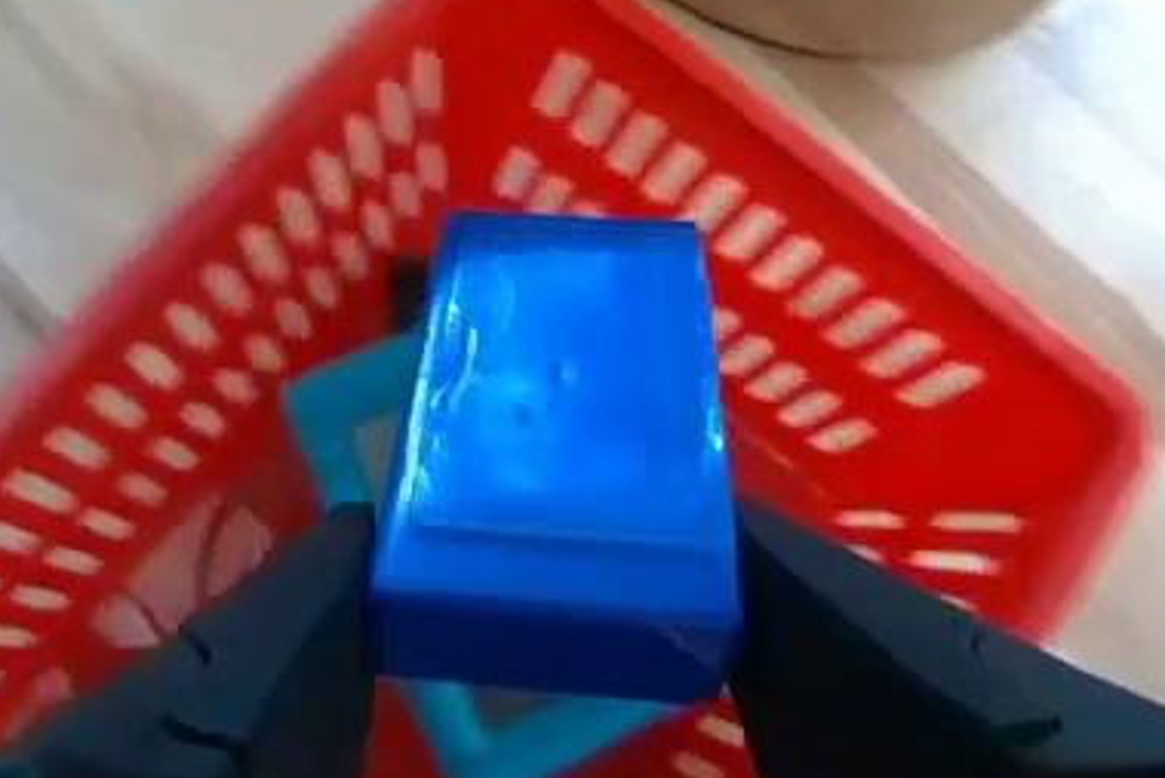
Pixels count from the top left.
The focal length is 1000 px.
**Question:** In this image, is the block at (554, 564) narrower than 0.01 m? (Y/N)
**Answer:** N.

**Question:** Depth of the block at (554, 564) from the viewer in metres?
**Answer:** Estimated at 0.092 m.

